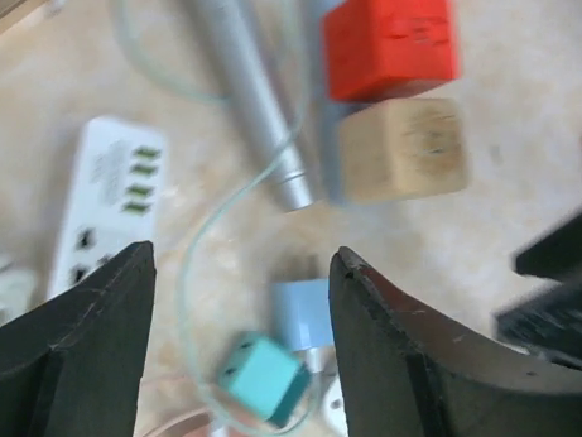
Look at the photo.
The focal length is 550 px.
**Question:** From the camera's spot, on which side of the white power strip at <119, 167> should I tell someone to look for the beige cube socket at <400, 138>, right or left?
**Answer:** right

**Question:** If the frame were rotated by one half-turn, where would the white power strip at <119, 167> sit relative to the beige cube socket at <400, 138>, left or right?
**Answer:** right

